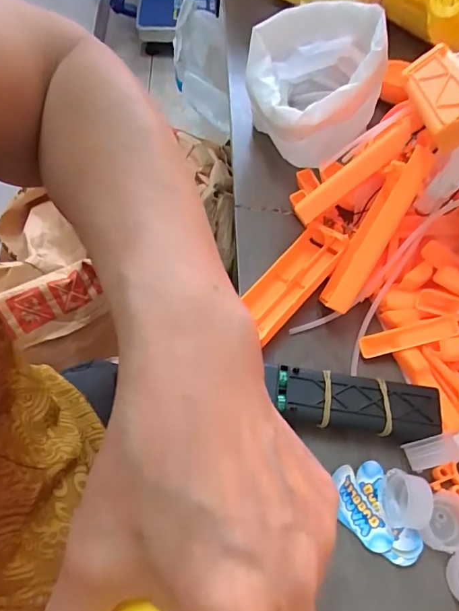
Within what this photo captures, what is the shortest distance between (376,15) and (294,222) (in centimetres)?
17.5

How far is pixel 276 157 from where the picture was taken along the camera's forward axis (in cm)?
38.1

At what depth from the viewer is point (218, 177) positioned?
635mm

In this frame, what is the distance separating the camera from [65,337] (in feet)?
1.94

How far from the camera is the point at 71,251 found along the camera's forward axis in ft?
2.26

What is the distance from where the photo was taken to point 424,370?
0.28m

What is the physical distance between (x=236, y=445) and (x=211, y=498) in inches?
0.66

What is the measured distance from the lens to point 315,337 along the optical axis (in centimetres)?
30.3

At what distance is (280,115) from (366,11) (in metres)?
0.12

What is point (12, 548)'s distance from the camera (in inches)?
8.59

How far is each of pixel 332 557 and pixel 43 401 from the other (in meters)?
0.21

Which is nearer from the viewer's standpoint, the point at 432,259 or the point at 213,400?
the point at 213,400

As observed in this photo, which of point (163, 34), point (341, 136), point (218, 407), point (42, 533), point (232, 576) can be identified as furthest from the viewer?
point (163, 34)

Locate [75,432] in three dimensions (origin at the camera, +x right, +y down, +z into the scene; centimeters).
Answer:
(-11.4, 9.4, 31.9)

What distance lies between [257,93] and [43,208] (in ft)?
1.63

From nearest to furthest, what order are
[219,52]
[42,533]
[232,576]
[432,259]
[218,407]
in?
1. [232,576]
2. [218,407]
3. [42,533]
4. [432,259]
5. [219,52]

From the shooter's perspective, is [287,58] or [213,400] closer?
[213,400]

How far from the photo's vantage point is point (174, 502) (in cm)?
11.8

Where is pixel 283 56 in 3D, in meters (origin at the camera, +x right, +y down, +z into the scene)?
(0.049, -0.227, 0.408)

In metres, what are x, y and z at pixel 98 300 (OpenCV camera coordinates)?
(-0.177, -0.007, 0.591)

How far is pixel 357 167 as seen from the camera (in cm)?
29.1

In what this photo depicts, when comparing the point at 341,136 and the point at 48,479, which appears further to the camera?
the point at 341,136

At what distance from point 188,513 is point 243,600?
2.5 cm
